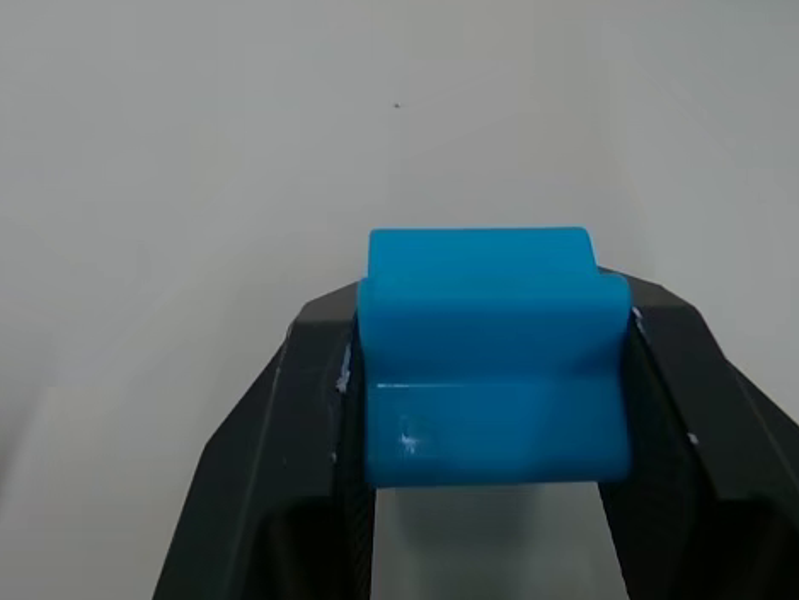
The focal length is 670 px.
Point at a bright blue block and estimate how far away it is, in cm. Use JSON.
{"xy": [494, 328], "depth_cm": 7.5}
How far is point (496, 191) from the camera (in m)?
0.13
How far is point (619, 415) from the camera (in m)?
0.07
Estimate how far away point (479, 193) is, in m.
0.13
